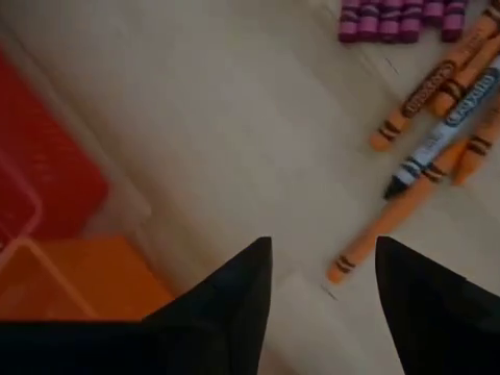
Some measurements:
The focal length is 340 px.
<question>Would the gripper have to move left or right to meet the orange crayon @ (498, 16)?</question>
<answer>right</answer>
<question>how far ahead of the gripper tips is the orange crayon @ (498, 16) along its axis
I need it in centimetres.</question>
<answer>5.4</answer>
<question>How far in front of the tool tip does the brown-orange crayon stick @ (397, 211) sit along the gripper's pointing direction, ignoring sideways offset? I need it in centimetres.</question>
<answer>5.0</answer>
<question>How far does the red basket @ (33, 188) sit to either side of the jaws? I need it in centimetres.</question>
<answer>left 12.8</answer>
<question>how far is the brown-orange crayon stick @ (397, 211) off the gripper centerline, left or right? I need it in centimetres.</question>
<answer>right 3.8</answer>
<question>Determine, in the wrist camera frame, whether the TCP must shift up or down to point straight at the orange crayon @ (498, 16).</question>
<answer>up</answer>
